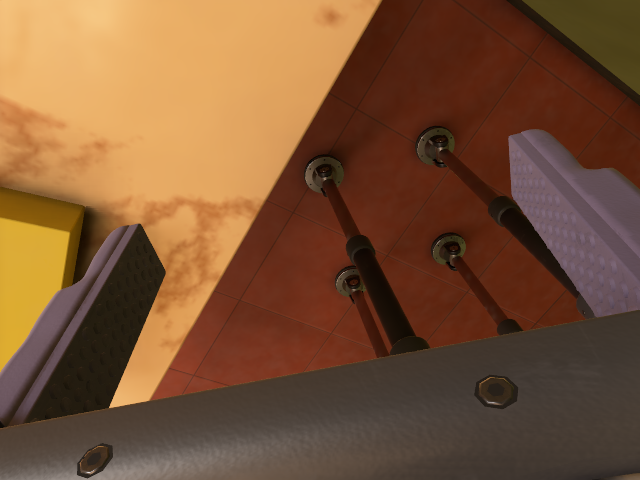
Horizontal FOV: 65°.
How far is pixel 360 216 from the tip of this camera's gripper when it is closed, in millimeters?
1163

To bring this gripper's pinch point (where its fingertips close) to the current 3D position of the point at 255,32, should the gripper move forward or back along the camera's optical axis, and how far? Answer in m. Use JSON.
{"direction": "forward", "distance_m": 0.071}

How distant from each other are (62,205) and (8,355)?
0.082 meters

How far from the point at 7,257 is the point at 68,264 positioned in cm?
2.5

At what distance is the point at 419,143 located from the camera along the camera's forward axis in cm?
121.1

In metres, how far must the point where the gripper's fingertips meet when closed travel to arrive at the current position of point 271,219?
1.126

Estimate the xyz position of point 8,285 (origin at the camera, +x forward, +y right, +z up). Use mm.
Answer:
(234, -145, -21)

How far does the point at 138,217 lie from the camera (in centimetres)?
25.8

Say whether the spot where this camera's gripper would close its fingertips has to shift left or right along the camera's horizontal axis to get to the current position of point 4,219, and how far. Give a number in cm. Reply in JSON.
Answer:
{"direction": "left", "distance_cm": 13.8}

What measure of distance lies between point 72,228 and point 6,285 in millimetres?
42

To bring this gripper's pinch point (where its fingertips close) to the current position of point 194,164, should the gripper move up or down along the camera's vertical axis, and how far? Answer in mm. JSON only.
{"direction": "up", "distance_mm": 28}

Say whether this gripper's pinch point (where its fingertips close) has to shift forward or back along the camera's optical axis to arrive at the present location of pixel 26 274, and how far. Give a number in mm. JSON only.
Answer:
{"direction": "forward", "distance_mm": 80}

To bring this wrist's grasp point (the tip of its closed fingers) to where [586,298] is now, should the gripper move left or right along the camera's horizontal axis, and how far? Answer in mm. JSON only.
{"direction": "right", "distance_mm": 56}

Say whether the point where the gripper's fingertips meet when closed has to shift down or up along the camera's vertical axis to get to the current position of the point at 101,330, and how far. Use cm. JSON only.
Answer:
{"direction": "down", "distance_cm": 3.1}

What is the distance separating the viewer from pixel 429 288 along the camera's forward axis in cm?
146.8

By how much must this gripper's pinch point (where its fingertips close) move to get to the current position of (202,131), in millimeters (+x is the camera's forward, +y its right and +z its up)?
(89, -58, 43)

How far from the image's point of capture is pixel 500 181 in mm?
1327

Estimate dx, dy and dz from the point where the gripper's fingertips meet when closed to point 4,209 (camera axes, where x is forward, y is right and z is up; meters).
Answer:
(0.071, -0.141, 0.004)

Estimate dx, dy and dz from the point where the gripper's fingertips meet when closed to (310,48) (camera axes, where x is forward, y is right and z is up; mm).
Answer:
(78, -5, 79)

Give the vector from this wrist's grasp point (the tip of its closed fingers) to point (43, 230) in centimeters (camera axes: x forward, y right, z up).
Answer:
(7.1, -12.4, -0.5)
